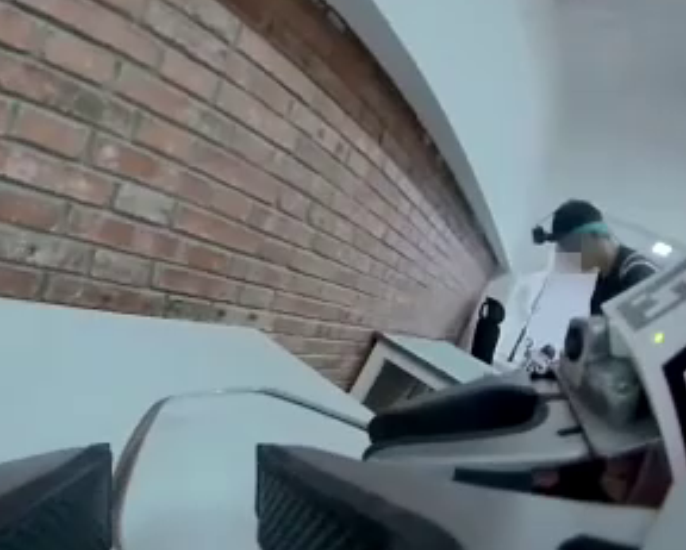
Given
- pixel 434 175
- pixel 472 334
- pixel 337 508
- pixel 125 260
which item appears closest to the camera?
pixel 337 508

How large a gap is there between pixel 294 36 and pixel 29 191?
58.9cm

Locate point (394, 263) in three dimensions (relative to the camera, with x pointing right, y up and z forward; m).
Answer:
(0.190, 0.043, 1.414)

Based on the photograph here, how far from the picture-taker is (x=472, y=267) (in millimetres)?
2443

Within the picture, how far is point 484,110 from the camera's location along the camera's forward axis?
129.8cm

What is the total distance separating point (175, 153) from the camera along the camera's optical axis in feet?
1.76

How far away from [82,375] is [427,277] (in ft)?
5.38

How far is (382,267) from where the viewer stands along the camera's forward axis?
4.401 ft

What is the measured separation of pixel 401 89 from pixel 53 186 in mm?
880

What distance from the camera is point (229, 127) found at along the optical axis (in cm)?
61.3

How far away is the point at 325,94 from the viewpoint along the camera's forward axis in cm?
79.3

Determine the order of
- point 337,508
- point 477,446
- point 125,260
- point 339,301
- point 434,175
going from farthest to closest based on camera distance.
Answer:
point 434,175 > point 339,301 > point 125,260 > point 477,446 > point 337,508

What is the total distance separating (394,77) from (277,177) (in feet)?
1.39

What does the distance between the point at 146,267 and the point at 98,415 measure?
37.9 cm

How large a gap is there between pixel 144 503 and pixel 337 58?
0.89 meters

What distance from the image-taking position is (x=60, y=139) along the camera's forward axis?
14.64 inches

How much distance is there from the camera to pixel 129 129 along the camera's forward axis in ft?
1.50

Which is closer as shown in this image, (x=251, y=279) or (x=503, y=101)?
(x=251, y=279)

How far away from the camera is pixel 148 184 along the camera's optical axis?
1.691 ft

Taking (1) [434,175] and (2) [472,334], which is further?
(2) [472,334]

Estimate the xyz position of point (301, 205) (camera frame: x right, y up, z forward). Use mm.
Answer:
(-92, 163, 857)

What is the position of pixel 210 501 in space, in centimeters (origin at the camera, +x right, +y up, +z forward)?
(-8.6, -17.4, 23.6)

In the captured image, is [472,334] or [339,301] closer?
[339,301]
